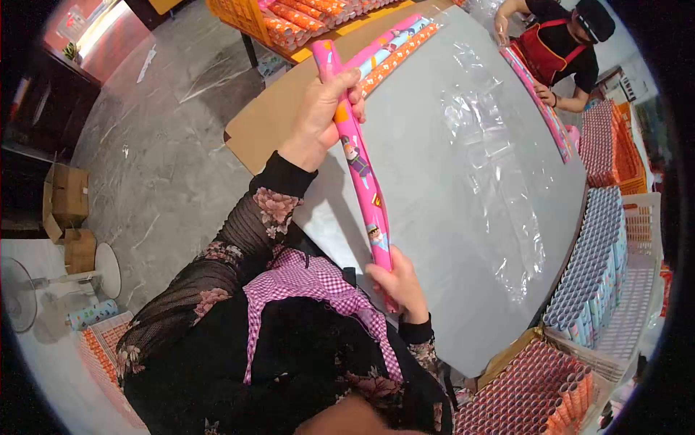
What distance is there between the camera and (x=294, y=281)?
0.890 feet

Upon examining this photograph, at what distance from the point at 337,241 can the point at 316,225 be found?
5.3cm

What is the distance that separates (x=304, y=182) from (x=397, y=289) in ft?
0.74

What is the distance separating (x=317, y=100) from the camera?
23.2cm

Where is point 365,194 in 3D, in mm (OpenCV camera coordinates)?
(38, -29, 303)

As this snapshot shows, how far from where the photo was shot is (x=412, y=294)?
349 mm

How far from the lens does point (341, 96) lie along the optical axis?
243 millimetres

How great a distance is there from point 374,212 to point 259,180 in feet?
0.55

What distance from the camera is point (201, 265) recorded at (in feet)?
0.72

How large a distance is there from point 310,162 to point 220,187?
0.81 metres

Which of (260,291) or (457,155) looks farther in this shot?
(457,155)

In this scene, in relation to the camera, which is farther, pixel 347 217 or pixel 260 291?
pixel 347 217

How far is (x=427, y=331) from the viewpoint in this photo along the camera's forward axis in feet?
1.21

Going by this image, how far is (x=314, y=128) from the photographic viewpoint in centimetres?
25.1

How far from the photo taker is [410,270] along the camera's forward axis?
354mm

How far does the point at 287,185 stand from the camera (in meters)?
0.28

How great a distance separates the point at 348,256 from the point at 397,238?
114 millimetres

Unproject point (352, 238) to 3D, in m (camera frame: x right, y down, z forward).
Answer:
(0.029, 0.046, 0.444)

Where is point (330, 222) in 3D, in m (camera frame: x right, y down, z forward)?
(-0.014, 0.012, 0.441)

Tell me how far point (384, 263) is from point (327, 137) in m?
0.21
